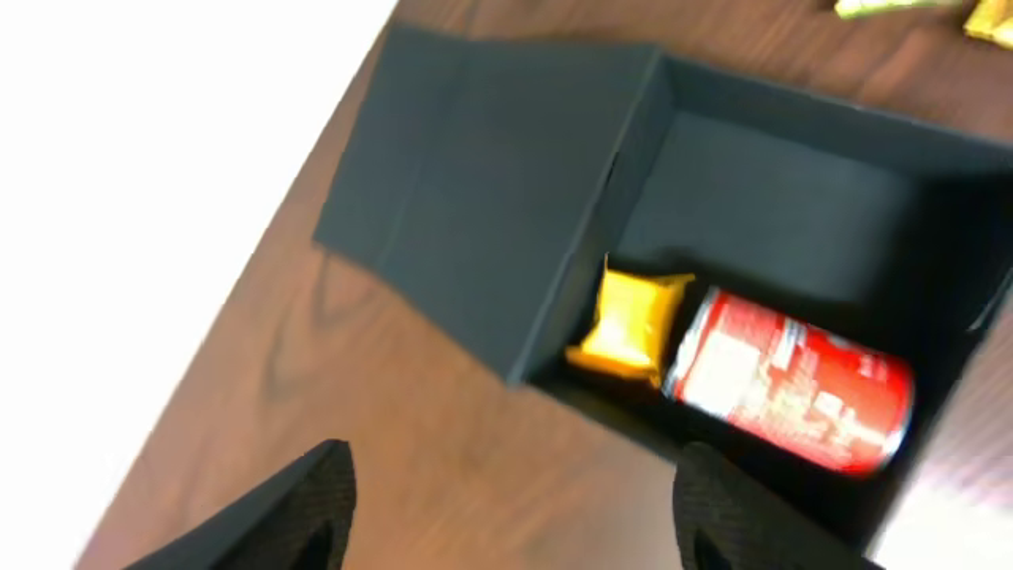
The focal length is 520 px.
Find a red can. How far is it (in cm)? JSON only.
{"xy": [800, 387], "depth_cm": 24.3}
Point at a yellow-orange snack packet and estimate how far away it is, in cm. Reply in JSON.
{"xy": [621, 350], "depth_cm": 32.1}
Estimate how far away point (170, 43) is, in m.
0.346
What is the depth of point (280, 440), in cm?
45.7
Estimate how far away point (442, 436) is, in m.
0.398
